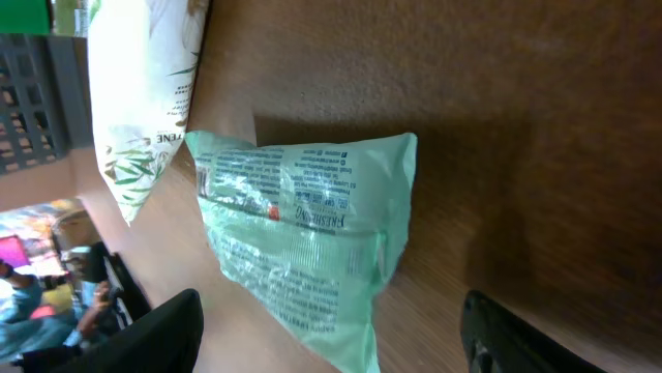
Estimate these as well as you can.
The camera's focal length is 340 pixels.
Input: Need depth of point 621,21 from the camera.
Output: around 6.6 cm
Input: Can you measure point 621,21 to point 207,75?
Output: around 18.6 cm
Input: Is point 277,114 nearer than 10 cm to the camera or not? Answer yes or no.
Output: no
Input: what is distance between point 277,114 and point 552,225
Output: around 11.5 cm
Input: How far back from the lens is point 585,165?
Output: around 7.5 cm
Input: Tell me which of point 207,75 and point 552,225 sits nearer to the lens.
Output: point 552,225
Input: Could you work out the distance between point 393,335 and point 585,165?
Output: around 9.4 cm
